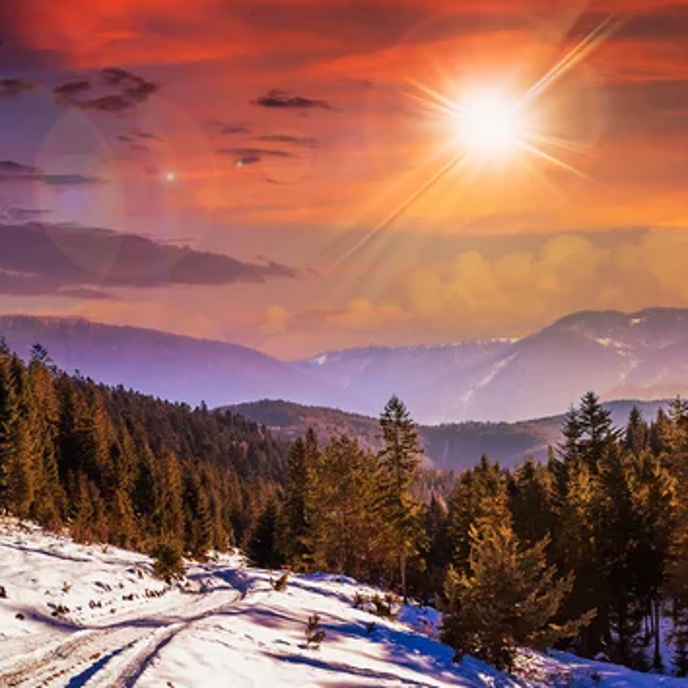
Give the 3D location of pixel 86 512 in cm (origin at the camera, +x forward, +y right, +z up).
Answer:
(7720, -2710, -1755)

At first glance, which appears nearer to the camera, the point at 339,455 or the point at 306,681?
the point at 306,681

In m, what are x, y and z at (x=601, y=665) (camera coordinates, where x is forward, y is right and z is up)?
(32.69, 10.57, -13.29)

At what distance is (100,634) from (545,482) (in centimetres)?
4029

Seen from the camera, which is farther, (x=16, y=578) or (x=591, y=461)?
(x=591, y=461)

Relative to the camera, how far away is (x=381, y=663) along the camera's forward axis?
71.3 feet

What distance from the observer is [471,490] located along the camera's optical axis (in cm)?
5807

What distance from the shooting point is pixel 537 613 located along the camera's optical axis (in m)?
26.3

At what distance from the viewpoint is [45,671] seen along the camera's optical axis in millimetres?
14926

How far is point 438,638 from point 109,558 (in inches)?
1062

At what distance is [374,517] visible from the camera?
192 ft

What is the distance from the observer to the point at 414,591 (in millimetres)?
71726

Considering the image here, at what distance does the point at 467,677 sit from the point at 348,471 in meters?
36.0

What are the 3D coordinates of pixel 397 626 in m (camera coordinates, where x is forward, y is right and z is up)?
(29.83, 1.97, -10.92)

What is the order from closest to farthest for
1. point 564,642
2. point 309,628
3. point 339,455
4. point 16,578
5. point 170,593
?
point 309,628, point 16,578, point 170,593, point 564,642, point 339,455

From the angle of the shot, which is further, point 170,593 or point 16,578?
point 170,593

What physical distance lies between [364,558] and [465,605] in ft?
124

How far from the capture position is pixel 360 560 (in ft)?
212

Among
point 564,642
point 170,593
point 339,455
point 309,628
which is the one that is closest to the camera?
point 309,628

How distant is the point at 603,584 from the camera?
44.6 meters

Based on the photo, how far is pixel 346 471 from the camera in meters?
59.0

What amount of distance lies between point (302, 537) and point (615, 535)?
29429 millimetres

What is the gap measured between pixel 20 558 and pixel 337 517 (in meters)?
29.0
